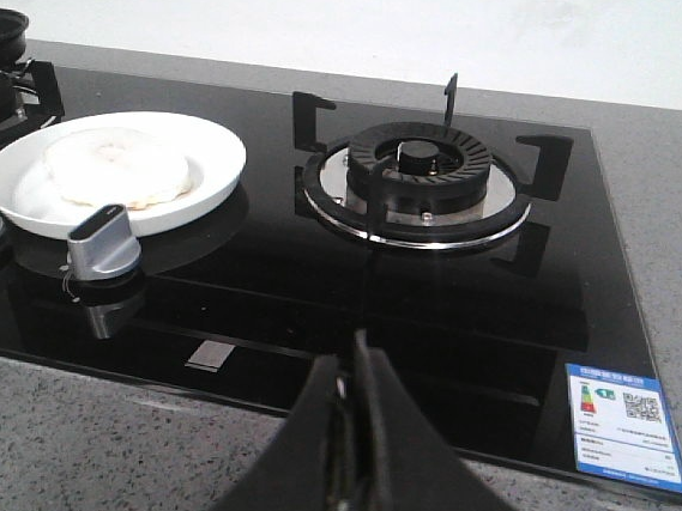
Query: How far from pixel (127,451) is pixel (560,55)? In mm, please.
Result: 597 mm
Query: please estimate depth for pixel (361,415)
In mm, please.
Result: 92 mm
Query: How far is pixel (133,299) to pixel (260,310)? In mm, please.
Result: 75 mm
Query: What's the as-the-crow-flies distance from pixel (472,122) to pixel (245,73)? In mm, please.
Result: 285 mm
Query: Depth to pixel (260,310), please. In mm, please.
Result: 344 mm
